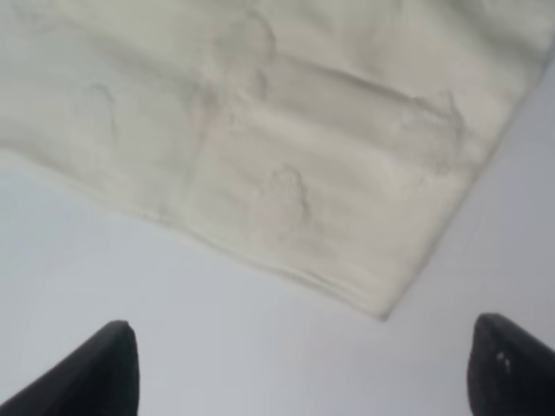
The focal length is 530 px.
From the camera, how far is the spot at (296, 343)? Report lengths in millimeters. -> 271 millimeters.
From the camera, how far is the spot at (406, 43)? Report lengths in millimeters. -> 220 millimeters.
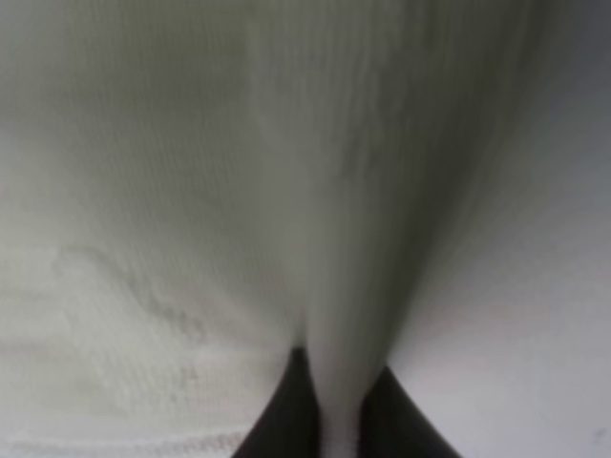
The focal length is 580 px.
From the camera, how far is the spot at (150, 196)? Report lengths in millimeters. -> 109 millimeters.
From the camera, how far is the spot at (76, 224)? Report lengths in millimeters. -> 112 millimeters.
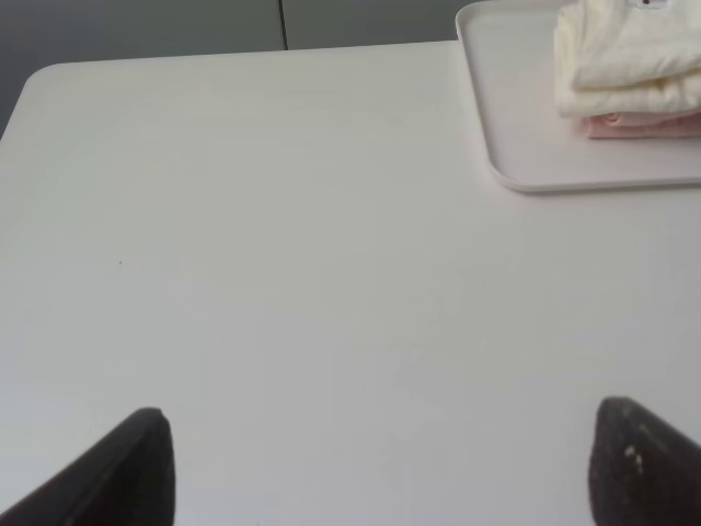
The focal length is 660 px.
From the camera, how far is the spot at (294, 215)? Report lengths in millimeters. -> 518 millimeters.
From the camera, how far is the spot at (142, 482)? Report lengths in millimeters. -> 97 millimeters.
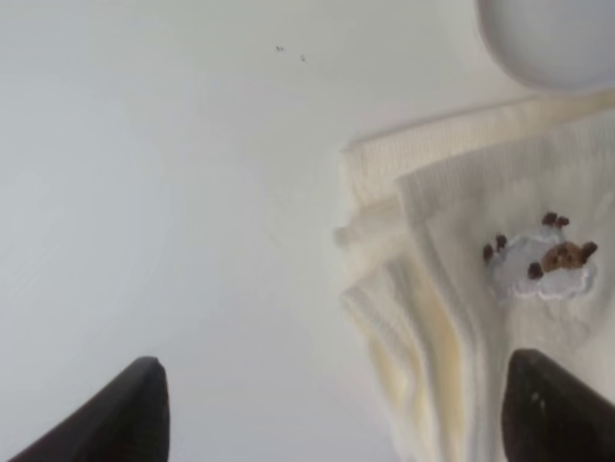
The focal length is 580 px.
From the camera, how far is the spot at (254, 95)? Report lengths in millimeters. -> 222 millimeters.
From the camera, how far is the spot at (27, 38)? Report lengths in millimeters. -> 219 millimeters.
